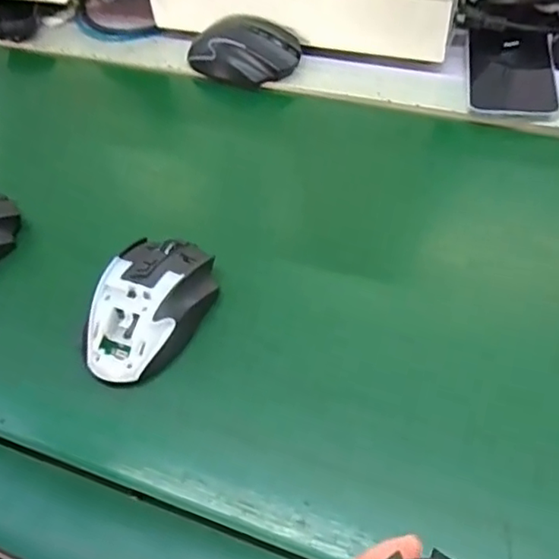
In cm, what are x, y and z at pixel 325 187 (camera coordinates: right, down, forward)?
(5.3, -10.7, 70.5)

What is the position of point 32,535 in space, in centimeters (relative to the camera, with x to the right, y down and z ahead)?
(-13.6, 14.2, 33.8)

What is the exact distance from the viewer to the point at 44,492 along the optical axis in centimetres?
33.7

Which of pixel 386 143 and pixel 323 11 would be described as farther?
pixel 386 143

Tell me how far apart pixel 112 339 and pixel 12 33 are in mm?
485

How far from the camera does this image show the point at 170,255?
0.429m

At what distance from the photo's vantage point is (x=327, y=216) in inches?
28.39

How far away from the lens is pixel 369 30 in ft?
1.936

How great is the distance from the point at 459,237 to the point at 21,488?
20.85 inches

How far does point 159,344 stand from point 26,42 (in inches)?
20.00

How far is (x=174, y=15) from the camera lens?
2.174ft

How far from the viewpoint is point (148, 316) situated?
39.4 cm

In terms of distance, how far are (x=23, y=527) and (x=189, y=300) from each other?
6.44 inches

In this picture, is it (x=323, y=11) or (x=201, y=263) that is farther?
(x=323, y=11)

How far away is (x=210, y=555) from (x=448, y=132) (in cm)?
49.4

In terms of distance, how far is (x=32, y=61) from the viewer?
2.490 feet

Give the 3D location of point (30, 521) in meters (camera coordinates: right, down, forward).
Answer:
(-0.138, 0.134, 0.339)

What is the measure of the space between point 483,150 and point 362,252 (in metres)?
0.182

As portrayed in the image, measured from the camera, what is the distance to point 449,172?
0.674 meters

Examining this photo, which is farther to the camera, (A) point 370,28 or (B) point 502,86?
(B) point 502,86

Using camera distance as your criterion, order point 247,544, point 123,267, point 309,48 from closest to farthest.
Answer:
1. point 247,544
2. point 123,267
3. point 309,48

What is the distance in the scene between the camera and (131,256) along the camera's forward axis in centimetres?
42.9

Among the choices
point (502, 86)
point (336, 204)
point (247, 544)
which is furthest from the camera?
point (502, 86)
